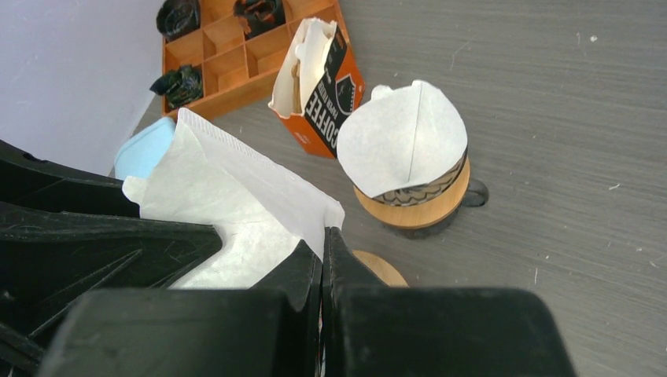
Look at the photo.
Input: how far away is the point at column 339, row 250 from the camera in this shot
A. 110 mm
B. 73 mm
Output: A. 110 mm
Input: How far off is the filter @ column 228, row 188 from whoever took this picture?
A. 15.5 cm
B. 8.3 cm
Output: A. 15.5 cm
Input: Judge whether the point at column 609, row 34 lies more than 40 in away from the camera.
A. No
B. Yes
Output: A. No
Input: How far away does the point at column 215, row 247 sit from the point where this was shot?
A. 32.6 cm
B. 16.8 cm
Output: B. 16.8 cm
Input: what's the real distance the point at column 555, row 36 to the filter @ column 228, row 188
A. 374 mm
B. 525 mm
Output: B. 525 mm
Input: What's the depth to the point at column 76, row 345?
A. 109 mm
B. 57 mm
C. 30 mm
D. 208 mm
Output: C. 30 mm
